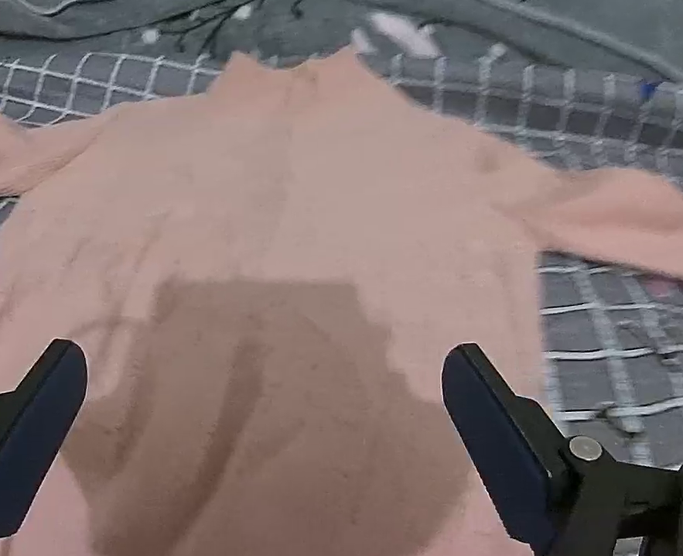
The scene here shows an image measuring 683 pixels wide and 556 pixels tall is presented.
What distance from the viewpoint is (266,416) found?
7.67 inches

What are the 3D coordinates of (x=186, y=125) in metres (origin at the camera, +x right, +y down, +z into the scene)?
(-0.136, -0.133, 0.389)

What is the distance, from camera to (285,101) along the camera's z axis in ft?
1.36

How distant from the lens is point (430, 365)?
22.6cm

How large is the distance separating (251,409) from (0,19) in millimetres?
555

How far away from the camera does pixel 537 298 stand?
0.882ft

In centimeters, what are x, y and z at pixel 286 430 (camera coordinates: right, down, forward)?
(-2.1, 6.4, 19.2)

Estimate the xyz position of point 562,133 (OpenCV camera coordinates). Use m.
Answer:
(0.223, -0.133, 0.421)

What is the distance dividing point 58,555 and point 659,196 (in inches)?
16.85

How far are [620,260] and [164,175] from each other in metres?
0.34

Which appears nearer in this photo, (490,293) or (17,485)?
(17,485)

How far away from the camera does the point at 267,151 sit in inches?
14.51

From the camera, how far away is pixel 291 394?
206 millimetres

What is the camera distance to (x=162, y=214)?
0.29m

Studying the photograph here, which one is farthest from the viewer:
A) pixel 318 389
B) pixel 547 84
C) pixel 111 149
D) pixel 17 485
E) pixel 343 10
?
pixel 343 10

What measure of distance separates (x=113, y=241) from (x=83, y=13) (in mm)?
354

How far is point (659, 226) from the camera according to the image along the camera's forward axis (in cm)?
31.1

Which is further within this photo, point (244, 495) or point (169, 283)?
point (169, 283)

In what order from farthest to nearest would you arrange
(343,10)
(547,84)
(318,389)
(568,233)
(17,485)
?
(343,10) → (547,84) → (568,233) → (318,389) → (17,485)

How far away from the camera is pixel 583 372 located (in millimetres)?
229

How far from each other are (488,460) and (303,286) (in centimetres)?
17.9

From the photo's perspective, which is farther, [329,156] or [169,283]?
[329,156]

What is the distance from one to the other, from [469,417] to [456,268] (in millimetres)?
187
